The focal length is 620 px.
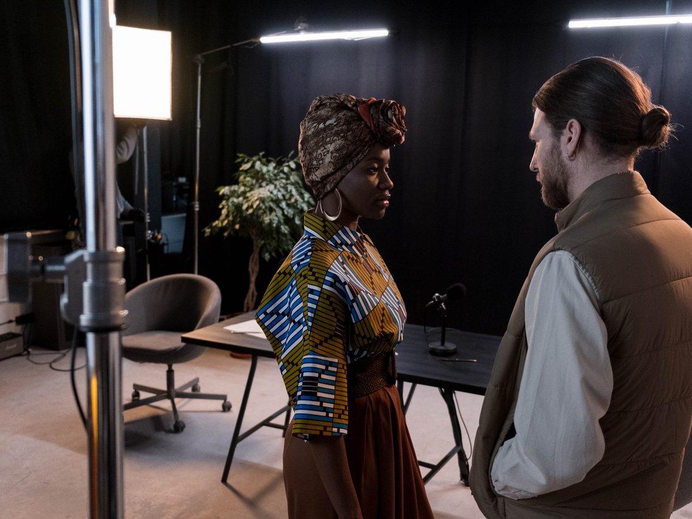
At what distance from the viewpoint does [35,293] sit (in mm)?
4955

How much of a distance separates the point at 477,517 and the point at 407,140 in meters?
2.90

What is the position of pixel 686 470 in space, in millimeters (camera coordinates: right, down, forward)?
(916, 568, 1659)

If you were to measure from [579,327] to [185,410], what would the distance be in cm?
329

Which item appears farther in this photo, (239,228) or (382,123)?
(239,228)

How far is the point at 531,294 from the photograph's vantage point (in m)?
1.08

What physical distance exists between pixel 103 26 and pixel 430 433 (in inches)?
131

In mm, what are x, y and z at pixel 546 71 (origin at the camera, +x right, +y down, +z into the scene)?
(1384, -1298, 4266)

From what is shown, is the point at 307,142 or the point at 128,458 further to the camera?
the point at 128,458

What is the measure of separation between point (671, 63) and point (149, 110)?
340 centimetres

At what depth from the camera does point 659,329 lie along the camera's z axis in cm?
103

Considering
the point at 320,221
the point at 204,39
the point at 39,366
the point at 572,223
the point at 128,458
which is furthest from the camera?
the point at 204,39

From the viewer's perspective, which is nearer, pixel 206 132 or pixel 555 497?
pixel 555 497

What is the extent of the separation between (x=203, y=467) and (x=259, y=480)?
12.7 inches

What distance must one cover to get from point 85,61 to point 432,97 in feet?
14.1

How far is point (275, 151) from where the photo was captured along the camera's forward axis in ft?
17.6

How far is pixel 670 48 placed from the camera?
385cm

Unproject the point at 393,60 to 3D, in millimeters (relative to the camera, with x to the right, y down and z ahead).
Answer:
(366, -1526, 4774)

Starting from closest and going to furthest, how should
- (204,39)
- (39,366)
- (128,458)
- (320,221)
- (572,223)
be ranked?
(572,223)
(320,221)
(128,458)
(39,366)
(204,39)

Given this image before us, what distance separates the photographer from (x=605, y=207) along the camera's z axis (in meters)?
1.08

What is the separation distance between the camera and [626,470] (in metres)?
1.09

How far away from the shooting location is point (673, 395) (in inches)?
42.8

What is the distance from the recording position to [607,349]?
3.35 feet
